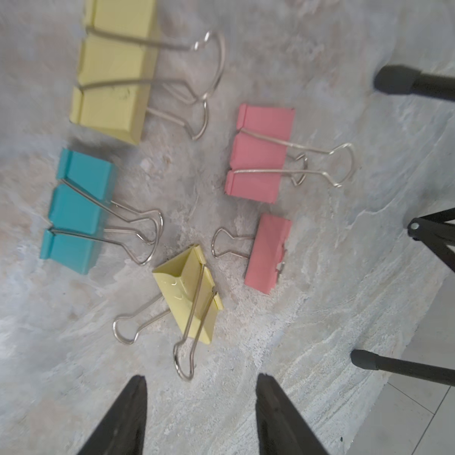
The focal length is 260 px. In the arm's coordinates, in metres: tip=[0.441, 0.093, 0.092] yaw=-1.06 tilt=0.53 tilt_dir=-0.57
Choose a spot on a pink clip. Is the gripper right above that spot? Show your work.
Pink clip: pixel (256, 154)
Where the gripper would land: (146, 300)
Error right in the picture ≈ 0.066 m
Error up in the picture ≈ 0.085 m
Picture right, in the arm's axes = (cos(yaw), sin(yaw)) = (cos(-1.06), sin(-1.06)) = (0.489, -0.872)
Picture up, in the arm's axes = (-sin(yaw), cos(yaw)) = (0.872, 0.489)
Move = error right · picture right + error up · picture up = 0.066 · (0.489, -0.872) + 0.085 · (0.872, 0.489) = (0.106, -0.016) m
New position = tip + move = (0.441, 0.093) + (0.106, -0.016) = (0.547, 0.077) m
Distance to move = √(0.106² + (-0.016)²) = 0.107 m
Lined up (within 0.02 m)? 0.107 ≥ 0.02, so no
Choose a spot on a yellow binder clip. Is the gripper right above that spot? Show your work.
Yellow binder clip: pixel (122, 44)
Where the gripper would land: (146, 300)
Error right in the picture ≈ -0.013 m
Error up in the picture ≈ 0.122 m
Picture right, in the arm's axes = (cos(yaw), sin(yaw)) = (cos(-1.06), sin(-1.06)) = (0.489, -0.872)
Picture up, in the arm's axes = (-sin(yaw), cos(yaw)) = (0.872, 0.489)
Move = error right · picture right + error up · picture up = -0.013 · (0.489, -0.872) + 0.122 · (0.872, 0.489) = (0.100, 0.071) m
New position = tip + move = (0.441, 0.093) + (0.100, 0.071) = (0.541, 0.164) m
Distance to move = √(0.100² + 0.071²) = 0.123 m
Lined up (within 0.02 m)? 0.123 ≥ 0.02, so no
